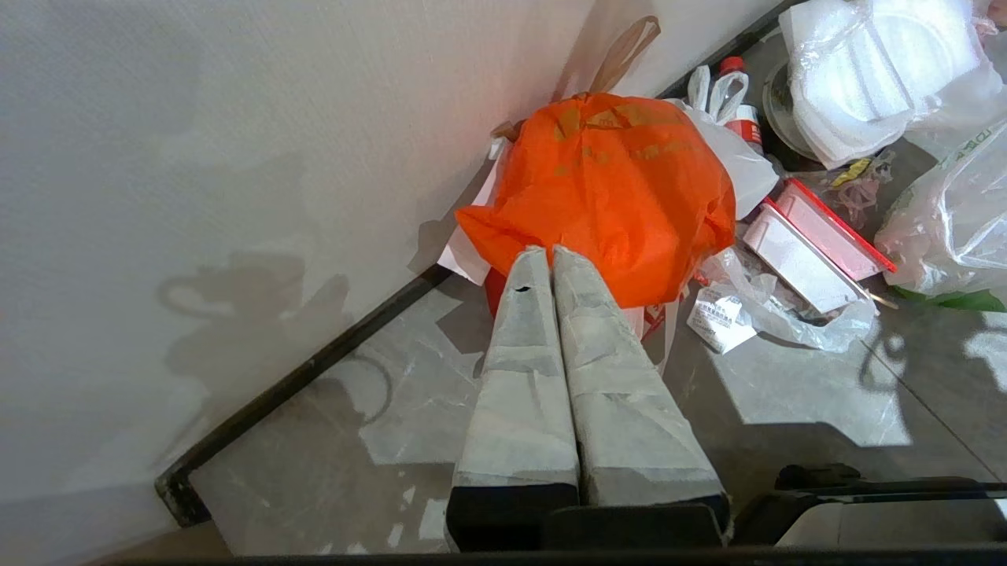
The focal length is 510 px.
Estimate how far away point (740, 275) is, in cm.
62.6
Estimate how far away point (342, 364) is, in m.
0.691
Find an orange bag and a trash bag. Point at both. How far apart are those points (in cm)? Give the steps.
Orange bag: pixel (617, 191), depth ≈ 41.4 cm
Trash bag: pixel (942, 234), depth ≈ 58.0 cm
Offset across the image ≈ 41.1 cm
Depth offset = 58.0 − 41.4 = 16.6 cm
Distance = √(offset across the image² + depth offset²) = √(41.1² + 16.6²) = 44.3 cm
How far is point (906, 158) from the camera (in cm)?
75.5
